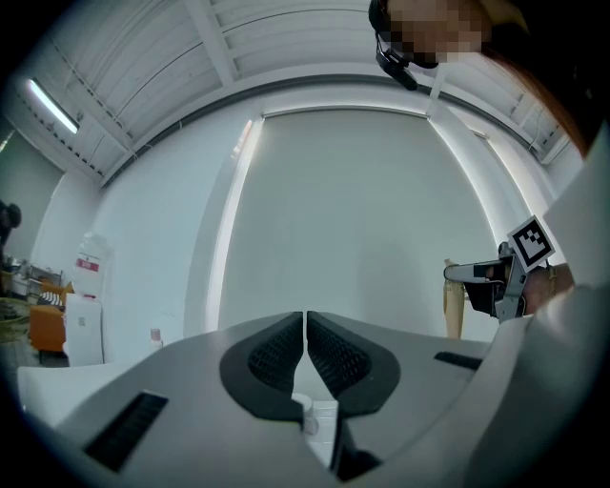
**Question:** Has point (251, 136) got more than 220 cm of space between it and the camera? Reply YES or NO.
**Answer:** NO.

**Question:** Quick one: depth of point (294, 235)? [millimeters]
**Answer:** Approximately 629 mm.

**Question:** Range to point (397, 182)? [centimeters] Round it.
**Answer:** Point (397, 182) sits about 68 cm away.

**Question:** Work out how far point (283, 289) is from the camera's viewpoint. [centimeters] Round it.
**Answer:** It's about 55 cm away.

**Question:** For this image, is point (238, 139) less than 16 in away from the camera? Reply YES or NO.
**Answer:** NO.

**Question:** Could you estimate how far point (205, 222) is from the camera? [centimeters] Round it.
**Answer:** It's roughly 53 cm from the lens.

